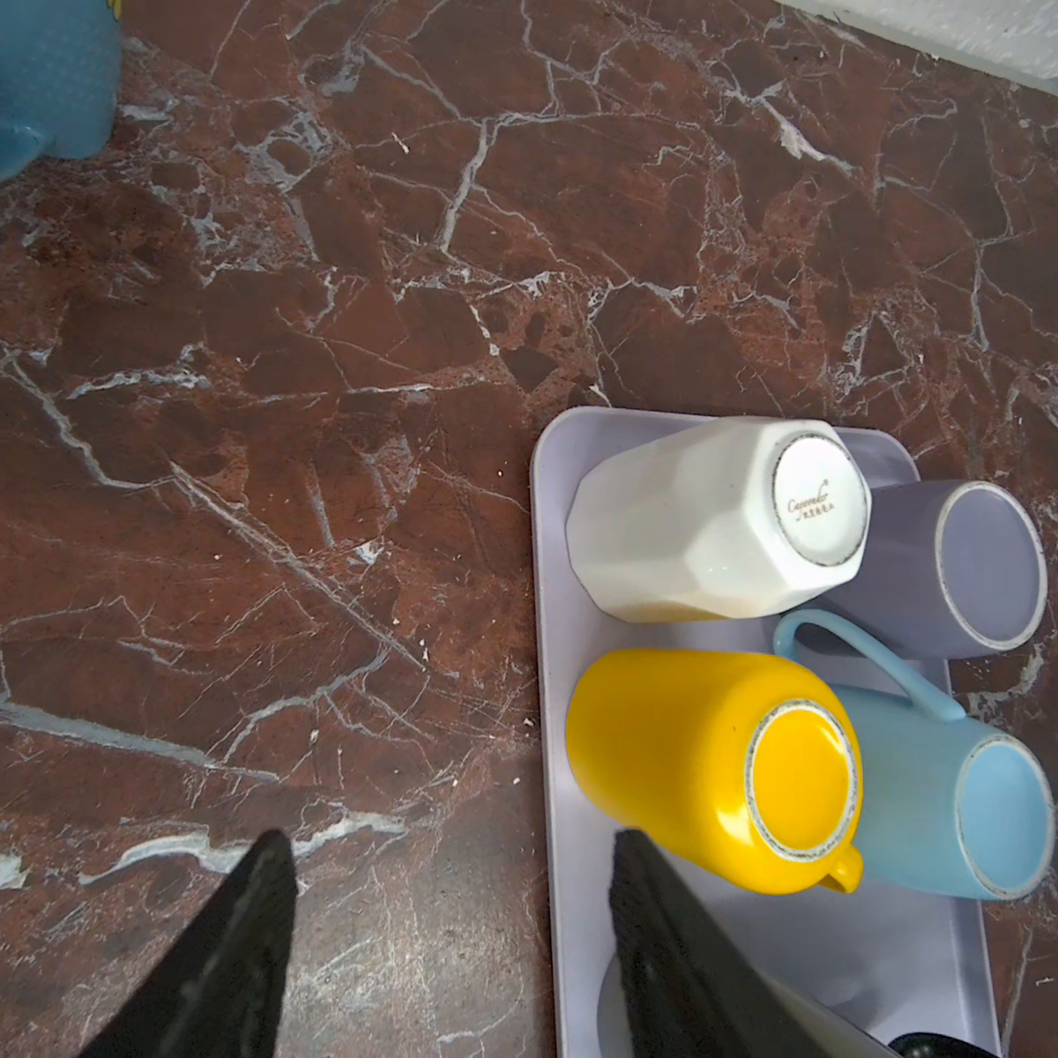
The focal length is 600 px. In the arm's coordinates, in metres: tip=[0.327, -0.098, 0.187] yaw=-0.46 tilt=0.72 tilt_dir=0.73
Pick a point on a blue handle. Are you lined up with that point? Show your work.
Blue handle: pixel (935, 703)
Going straight down, the gripper lands at: (321, 730)
Gap right in the image ≈ 0.234 m
Gap up in the image ≈ 0.011 m
Image right, in the arm's axes = (cos(yaw), sin(yaw)) = (cos(-0.46), sin(-0.46)) = (0.896, -0.444)
Image up, in the arm's axes = (-sin(yaw), cos(yaw)) = (0.444, 0.896)
Move = gap right × image right + gap up × image up = 0.234 × (0.896, -0.444) + 0.011 × (0.444, 0.896) = (0.215, -0.094) m
Goal = tip + move = (0.327, -0.098) + (0.215, -0.094) = (0.542, -0.192) m
Length of the move = √(0.215² + (-0.094)²) = 0.235 m
Lined up (within 0.02 m)? 0.235 ≥ 0.02, so no
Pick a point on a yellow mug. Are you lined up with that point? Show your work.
Yellow mug: pixel (712, 743)
Going straight down, the gripper lands at: (321, 730)
Gap right in the image ≈ 0.123 m
Gap up in the image ≈ 0.002 m
Image right, in the arm's axes = (cos(yaw), sin(yaw)) = (cos(-0.46), sin(-0.46)) = (0.896, -0.444)
Image up, in the arm's axes = (-sin(yaw), cos(yaw)) = (0.444, 0.896)
Move = gap right × image right + gap up × image up = 0.123 × (0.896, -0.444) + 0.002 × (0.444, 0.896) = (0.111, -0.053) m
Goal = tip + move = (0.327, -0.098) + (0.111, -0.053) = (0.438, -0.151) m
Length of the move = √(0.111² + (-0.053)²) = 0.123 m
Lined up (within 0.02 m)? 0.123 ≥ 0.02, so no
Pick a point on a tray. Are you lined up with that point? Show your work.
Tray: pixel (882, 949)
Going straight down, the gripper lands at: (321, 730)
Gap right in the image ≈ 0.313 m
Gap up in the image ≈ -0.124 m
Image right, in the arm's axes = (cos(yaw), sin(yaw)) = (cos(-0.46), sin(-0.46)) = (0.896, -0.444)
Image up, in the arm's axes = (-sin(yaw), cos(yaw)) = (0.444, 0.896)
Move = gap right × image right + gap up × image up = 0.313 × (0.896, -0.444) + (-0.124) × (0.444, 0.896) = (0.225, -0.250) m
Goal = tip + move = (0.327, -0.098) + (0.225, -0.250) = (0.552, -0.348) m
Length of the move = √(0.225² + (-0.250)²) = 0.336 m
Lined up (within 0.02 m)? 0.336 ≥ 0.02, so no
